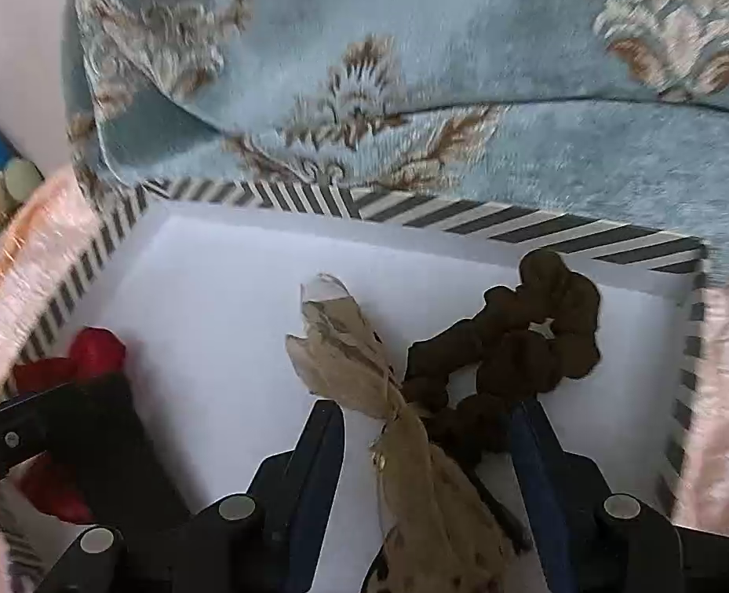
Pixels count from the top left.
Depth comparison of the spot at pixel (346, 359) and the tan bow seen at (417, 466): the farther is the spot at pixel (346, 359).
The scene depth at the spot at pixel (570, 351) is 6 in.
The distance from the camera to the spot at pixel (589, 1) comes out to 7 in.
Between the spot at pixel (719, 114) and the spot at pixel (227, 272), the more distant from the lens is the spot at pixel (227, 272).
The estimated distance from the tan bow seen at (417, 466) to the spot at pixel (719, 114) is 8 in.
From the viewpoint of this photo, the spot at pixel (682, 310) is 6 in away.
